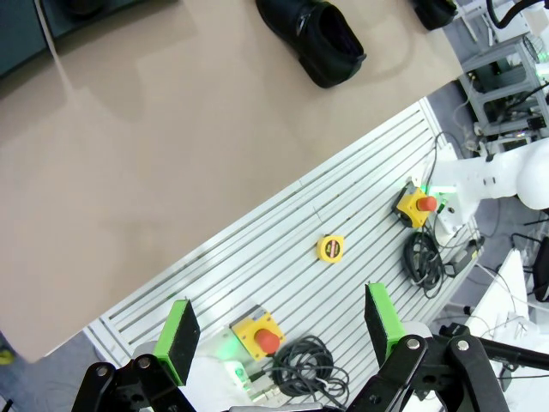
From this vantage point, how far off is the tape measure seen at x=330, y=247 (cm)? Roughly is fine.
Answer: 66cm.
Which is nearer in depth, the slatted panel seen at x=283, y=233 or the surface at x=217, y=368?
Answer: The surface at x=217, y=368.
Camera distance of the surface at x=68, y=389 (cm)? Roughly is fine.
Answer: 109cm.
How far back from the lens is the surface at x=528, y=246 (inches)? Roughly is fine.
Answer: 102in.
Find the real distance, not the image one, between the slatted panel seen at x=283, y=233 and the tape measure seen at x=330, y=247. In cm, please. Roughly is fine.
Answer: 11cm.
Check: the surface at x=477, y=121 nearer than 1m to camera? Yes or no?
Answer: No.
